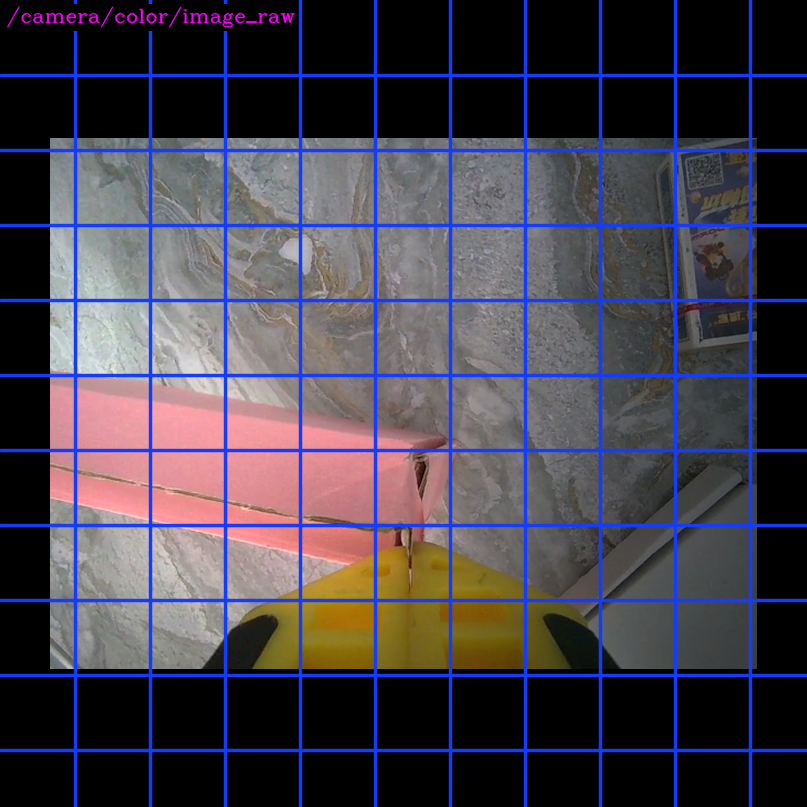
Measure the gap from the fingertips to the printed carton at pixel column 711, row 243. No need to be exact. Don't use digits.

One hundred ninety-three millimetres.

